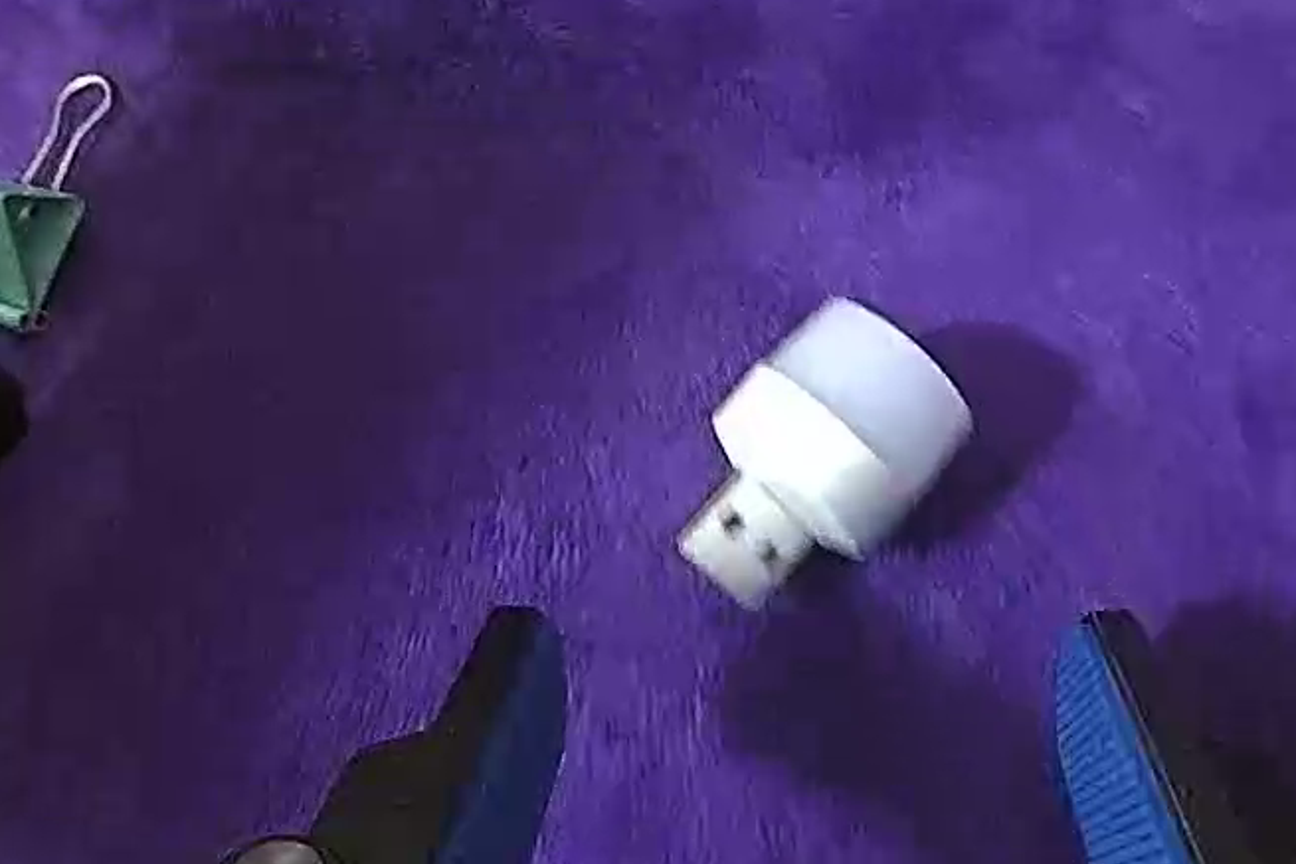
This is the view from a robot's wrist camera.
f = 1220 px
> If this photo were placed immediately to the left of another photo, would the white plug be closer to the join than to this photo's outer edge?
Yes
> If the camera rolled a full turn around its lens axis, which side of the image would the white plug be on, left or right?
Right
